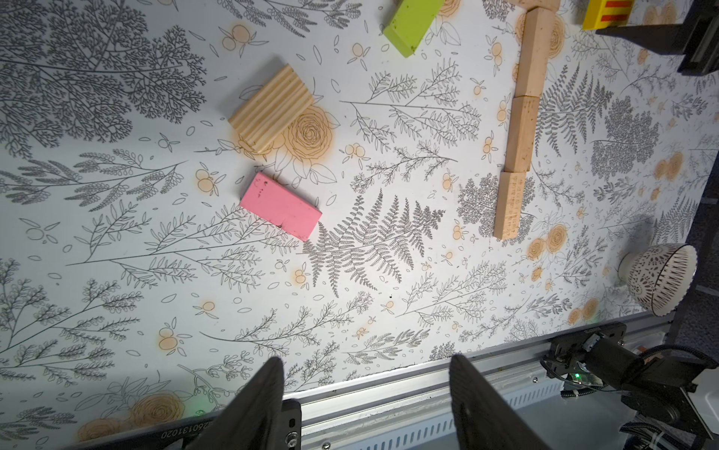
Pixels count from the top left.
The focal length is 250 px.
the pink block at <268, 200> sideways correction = Left: 76 mm
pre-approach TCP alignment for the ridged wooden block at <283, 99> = Left: 59 mm / up: 81 mm
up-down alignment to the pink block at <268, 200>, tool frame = Up: 12 mm
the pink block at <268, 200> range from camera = 201 mm
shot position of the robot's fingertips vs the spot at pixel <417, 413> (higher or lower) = Higher
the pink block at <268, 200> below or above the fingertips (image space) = Above
